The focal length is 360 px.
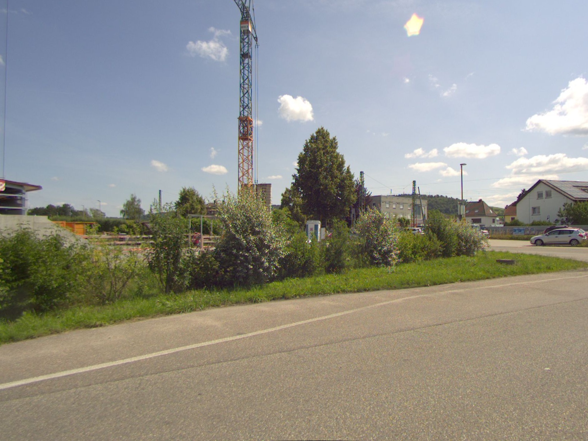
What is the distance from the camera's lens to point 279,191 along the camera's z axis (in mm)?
64044

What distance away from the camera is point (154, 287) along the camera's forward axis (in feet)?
36.4

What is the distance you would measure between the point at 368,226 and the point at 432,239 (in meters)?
5.61

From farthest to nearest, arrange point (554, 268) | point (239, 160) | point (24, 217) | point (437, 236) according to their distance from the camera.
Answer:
point (239, 160) → point (24, 217) → point (437, 236) → point (554, 268)

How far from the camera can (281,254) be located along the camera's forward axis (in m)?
10.9

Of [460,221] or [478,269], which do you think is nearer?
[478,269]

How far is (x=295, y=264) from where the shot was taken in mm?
12333

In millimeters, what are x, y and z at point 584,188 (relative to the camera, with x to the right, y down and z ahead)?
(50978, -5389, 60207)

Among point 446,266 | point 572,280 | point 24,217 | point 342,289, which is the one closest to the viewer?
point 342,289

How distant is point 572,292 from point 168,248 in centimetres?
1041

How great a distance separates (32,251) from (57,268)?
788 mm

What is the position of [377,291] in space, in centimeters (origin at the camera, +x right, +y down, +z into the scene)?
(224, 182, 952)

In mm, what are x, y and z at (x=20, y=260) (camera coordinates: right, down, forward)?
(-5170, 721, 7231)

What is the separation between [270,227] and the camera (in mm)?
10451

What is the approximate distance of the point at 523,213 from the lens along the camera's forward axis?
6687 cm

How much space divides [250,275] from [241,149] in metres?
34.4

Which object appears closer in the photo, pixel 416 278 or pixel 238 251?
pixel 238 251

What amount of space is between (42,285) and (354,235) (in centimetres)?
1075

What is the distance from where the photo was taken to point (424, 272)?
39.6ft

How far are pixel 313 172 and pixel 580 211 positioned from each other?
45.0 meters

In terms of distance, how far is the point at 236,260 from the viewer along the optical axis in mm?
10056

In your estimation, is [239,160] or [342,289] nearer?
[342,289]

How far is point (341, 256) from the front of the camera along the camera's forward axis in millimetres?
13892
